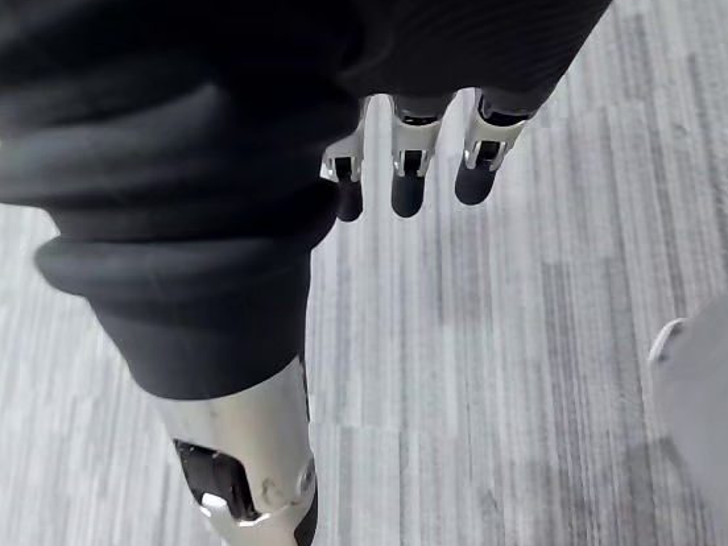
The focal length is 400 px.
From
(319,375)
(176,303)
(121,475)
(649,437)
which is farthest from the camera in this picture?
(121,475)

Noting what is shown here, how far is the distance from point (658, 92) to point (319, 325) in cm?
58.0

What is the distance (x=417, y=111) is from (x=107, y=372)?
127.4 centimetres

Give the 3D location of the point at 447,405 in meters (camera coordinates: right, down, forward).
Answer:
(0.117, 0.185, 0.550)

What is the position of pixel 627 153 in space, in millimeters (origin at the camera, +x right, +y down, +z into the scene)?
(322, -145, 506)

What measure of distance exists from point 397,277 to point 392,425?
0.756 feet

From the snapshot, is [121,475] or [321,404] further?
[121,475]

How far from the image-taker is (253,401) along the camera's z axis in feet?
0.263

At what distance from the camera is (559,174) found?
21.46 inches

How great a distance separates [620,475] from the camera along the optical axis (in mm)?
427

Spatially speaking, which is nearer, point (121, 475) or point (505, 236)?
point (505, 236)

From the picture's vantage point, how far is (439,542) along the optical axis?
20.11 inches

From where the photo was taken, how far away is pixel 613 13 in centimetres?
55.9

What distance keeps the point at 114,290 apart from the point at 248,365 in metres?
0.027

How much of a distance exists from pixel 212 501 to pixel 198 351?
0.152 ft

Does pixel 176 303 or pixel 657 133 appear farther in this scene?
pixel 657 133

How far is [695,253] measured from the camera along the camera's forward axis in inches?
17.39

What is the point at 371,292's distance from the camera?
0.675 m

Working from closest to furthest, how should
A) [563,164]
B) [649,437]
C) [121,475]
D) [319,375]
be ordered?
[649,437] < [563,164] < [319,375] < [121,475]

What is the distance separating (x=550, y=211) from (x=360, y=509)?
50.9cm

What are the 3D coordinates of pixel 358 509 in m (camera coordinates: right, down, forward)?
(-0.009, 0.362, 0.590)

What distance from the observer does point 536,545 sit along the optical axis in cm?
45.3

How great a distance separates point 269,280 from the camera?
0.065m
